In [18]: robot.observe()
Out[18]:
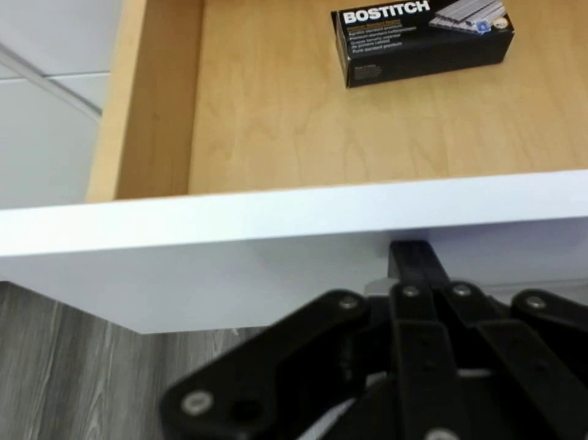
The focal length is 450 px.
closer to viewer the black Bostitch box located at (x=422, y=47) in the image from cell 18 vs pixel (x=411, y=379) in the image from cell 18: Pixel (x=411, y=379) in the image from cell 18
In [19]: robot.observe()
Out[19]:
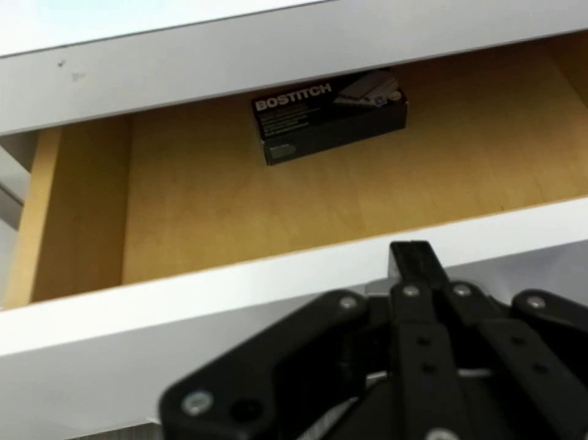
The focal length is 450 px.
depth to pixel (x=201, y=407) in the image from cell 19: 3.4 inches
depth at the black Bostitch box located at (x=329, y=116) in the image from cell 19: 12.8 inches
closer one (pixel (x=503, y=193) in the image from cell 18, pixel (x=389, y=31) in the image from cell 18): Pixel (x=503, y=193) in the image from cell 18
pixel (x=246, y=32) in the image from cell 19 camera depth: 8.3 inches
